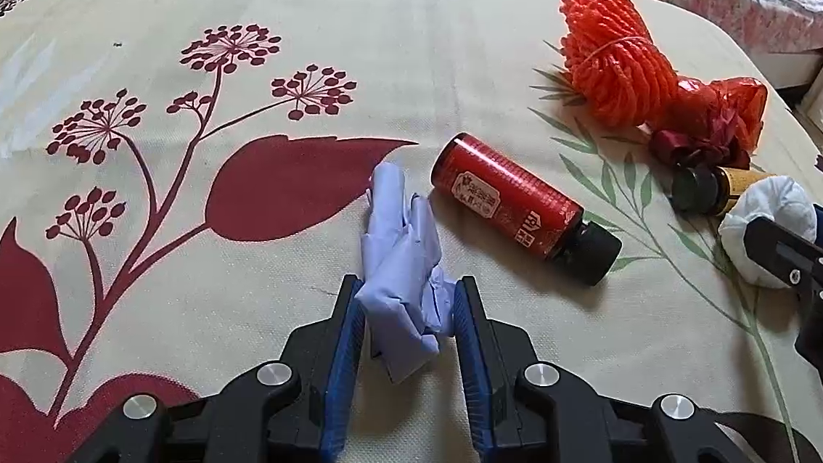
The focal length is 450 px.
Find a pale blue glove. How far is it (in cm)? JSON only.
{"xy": [407, 293], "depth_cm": 9.8}
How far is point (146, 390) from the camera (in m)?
0.106
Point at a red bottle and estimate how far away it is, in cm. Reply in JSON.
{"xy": [519, 205], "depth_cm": 14.6}
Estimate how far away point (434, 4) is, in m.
0.283
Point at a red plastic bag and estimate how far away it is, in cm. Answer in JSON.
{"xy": [713, 123], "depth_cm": 19.2}
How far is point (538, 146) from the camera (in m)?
0.196
